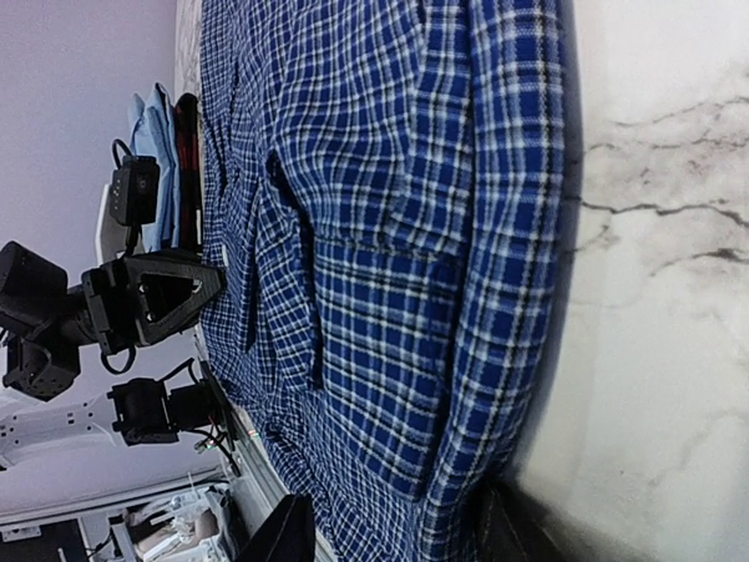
(1) Vertical misalignment, gripper frame, to the navy checked shirt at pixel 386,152: how much and which way? Don't use digits.
Solution: up eight centimetres
(2) If the end effector should aim straight at the cloth at pixel 153,137, what in-plane move is needed? Don't use digits.
Solution: left twenty-four centimetres and up seven centimetres
